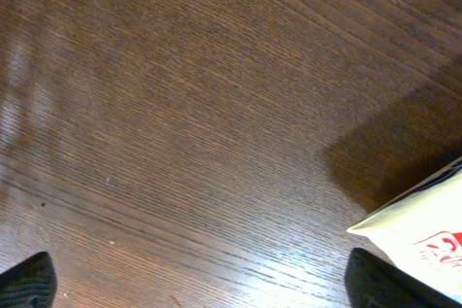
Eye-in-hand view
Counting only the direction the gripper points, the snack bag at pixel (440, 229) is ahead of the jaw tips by 0.058 meters.
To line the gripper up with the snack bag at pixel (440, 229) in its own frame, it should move 0.123 meters right and 0.033 meters down.
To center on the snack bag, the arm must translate right.
